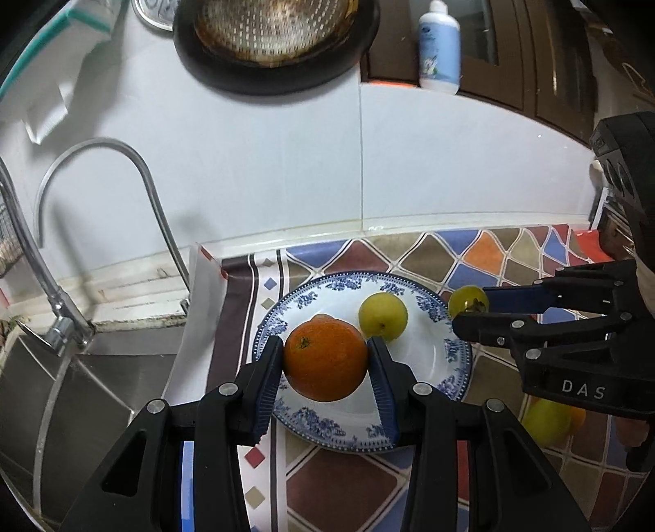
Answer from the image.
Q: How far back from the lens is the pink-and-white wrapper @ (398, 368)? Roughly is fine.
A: not in frame
Q: How far is point (265, 158) from where the picture was taken? Roughly is fine.
A: roughly 27 cm
Q: depth from camera for the tiled wall @ (287, 184)
Roughly is fine.
A: roughly 30 cm
Q: Tell me the distance between the camera and point (321, 486). Roughly is fine.
A: roughly 14 cm
